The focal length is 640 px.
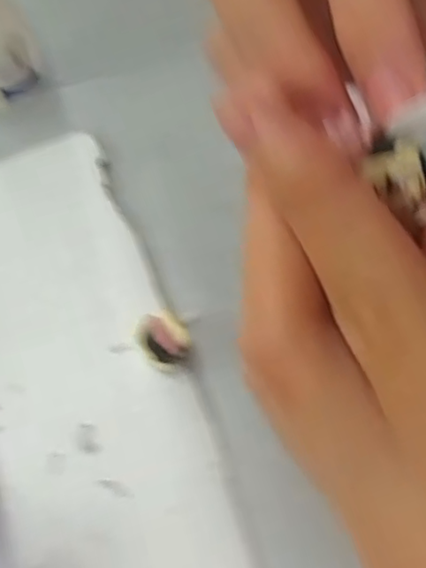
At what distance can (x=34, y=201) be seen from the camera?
235 millimetres

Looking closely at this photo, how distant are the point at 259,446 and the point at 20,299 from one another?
0.09 m

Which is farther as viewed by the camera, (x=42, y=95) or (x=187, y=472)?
(x=42, y=95)

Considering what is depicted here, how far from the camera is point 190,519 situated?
196 mm

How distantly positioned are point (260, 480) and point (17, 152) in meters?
0.14

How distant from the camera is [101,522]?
195 millimetres

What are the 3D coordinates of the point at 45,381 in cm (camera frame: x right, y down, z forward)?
(-5.3, 2.9, 21.0)

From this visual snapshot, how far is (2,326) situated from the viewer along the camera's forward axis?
21.7cm

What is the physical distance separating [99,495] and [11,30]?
6.46 inches

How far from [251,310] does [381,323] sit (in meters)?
0.02

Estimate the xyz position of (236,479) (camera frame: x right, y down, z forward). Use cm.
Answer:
(0.6, 5.5, 20.0)

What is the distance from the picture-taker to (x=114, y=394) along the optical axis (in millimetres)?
208

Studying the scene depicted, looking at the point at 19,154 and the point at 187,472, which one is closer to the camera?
the point at 187,472

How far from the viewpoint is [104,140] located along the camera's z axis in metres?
0.24

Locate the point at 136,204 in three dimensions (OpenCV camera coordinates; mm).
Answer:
(-29, -30, 234)

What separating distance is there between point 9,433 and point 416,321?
0.479 ft

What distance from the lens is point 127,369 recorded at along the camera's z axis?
21.1 cm

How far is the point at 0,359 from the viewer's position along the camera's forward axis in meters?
0.21

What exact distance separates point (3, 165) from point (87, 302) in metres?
0.07

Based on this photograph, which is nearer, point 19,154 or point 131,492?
point 131,492

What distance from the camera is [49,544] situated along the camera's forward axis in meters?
0.19
